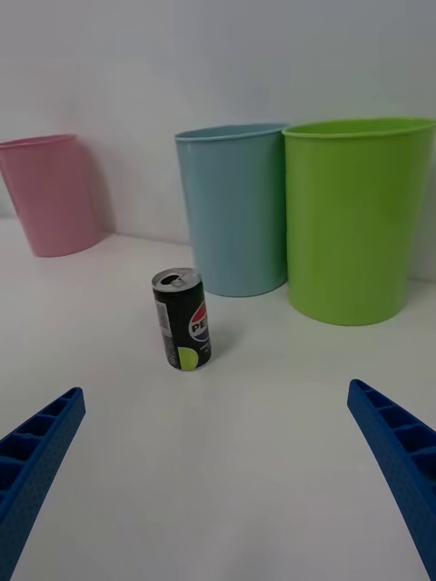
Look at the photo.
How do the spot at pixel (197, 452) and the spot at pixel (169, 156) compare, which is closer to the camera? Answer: spot at pixel (197, 452)
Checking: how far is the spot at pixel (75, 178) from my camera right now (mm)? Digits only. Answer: 707
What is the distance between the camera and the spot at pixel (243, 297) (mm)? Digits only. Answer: 525
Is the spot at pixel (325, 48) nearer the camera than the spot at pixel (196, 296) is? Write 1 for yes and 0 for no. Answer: 0
